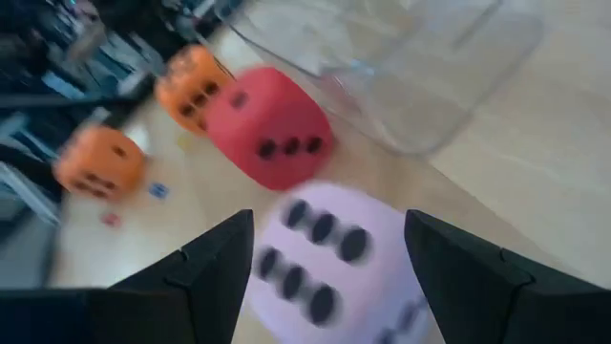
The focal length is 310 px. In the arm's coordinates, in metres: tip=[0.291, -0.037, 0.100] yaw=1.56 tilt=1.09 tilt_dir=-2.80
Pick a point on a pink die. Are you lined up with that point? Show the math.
Pink die: at (329, 258)
Going straight down, the gripper lands at: (372, 252)
Gap right in the image ≈ -0.020 m
Gap up in the image ≈ 0.001 m
Image right, in the arm's axes = (cos(yaw), sin(yaw)) = (cos(1.56), sin(1.56)) = (0.011, 1.000)
Image up, in the arm's axes = (-sin(yaw), cos(yaw)) = (-1.000, 0.011)
Move = gap right × image right + gap up × image up = -0.020 × (0.011, 1.000) + 0.001 × (-1.000, 0.011) = (-0.001, -0.020) m
Goal = tip + move = (0.291, -0.037) + (-0.001, -0.020) = (0.290, -0.057) m
Length of the move = √((-0.001)² + (-0.020)²) = 0.02002 m
Lined up (within 0.02 m)? 0.02002 ≥ 0.02, so no
